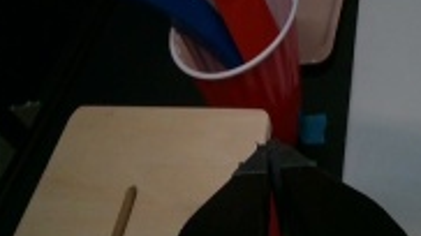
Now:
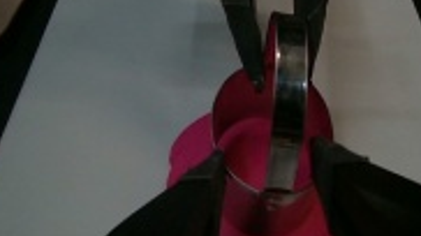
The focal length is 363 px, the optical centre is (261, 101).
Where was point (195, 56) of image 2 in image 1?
out of view
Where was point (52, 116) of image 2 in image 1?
[376, 116]
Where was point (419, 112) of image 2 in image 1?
out of view
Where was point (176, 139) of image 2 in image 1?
out of view
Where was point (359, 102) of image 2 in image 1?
out of view
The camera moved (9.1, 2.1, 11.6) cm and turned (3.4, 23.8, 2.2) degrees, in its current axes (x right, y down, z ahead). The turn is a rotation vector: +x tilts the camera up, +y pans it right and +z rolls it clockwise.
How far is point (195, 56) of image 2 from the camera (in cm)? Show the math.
Match in image 1: out of view, so can't triangulate
Depth by eye ~ 24.5 cm
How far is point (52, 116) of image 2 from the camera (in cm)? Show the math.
Match in image 1: (376, 116)
Lens distortion: small
With the camera's turn undone = (376, 116) rotated by (-3.4, -23.8, -2.2) degrees = (222, 135)
Parallax in x = 222 - 52 = 170 px
Pixels from centre = 222 - 261 = -39 px
Depth = (focal length * move right - pixels from centre * move ahead) / parallax = (363 * 9.1 - (-39) * 11.6) / 170 = (3303.3 - (-452.4)) / 170 = 3755.7 / 170 = 22.1 cm
